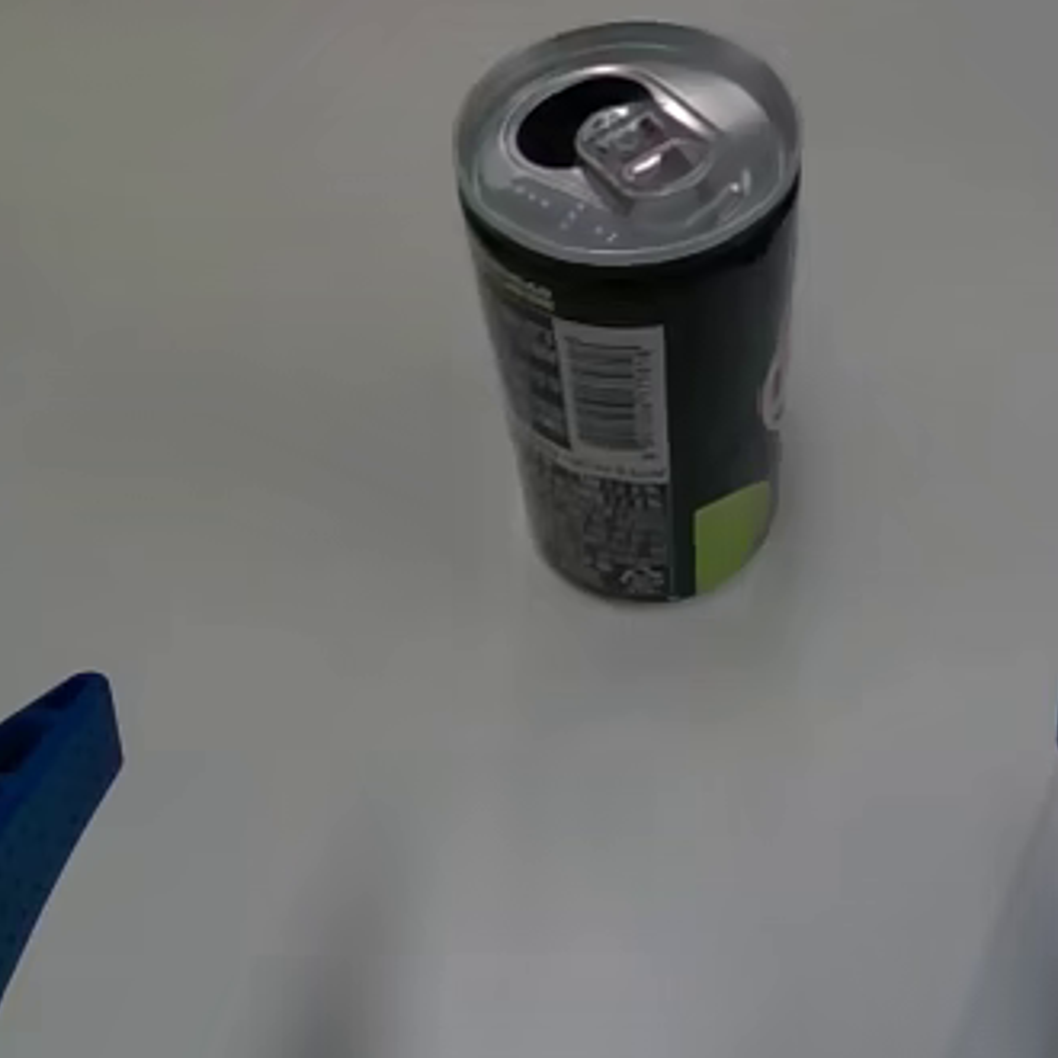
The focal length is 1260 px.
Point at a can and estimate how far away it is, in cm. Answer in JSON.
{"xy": [629, 235], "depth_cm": 17.7}
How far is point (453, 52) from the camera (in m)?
0.363
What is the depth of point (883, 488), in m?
0.260
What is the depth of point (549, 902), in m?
0.213
